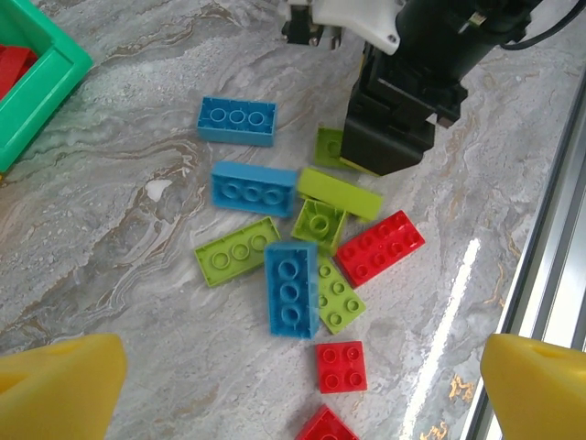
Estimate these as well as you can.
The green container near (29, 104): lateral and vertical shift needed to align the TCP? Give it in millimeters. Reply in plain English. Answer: 213mm to the left and 34mm up to line up with the green container near (29, 104).
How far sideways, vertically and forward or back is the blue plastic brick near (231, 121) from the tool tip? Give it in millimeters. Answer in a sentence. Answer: You'd move 59mm to the left, 18mm up and 234mm forward.
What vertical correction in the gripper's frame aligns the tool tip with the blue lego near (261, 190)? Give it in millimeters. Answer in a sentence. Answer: The up/down offset of the blue lego near (261, 190) from the tool axis, in the tool frame, is 26mm down.
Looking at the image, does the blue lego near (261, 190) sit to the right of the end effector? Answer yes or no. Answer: No
